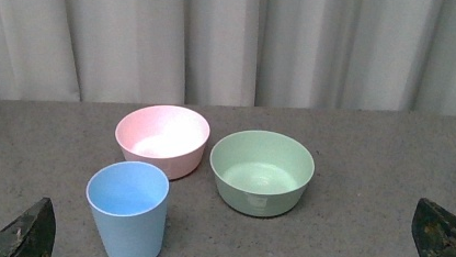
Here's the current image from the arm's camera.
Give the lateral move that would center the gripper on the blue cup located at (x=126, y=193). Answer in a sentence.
For the fingers to line up with the blue cup located at (x=126, y=193), the hand should shift 7 cm left.
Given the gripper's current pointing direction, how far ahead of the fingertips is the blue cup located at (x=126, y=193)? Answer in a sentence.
Looking down the gripper's axis, the fingertips are behind the blue cup located at (x=126, y=193) by 27 cm.
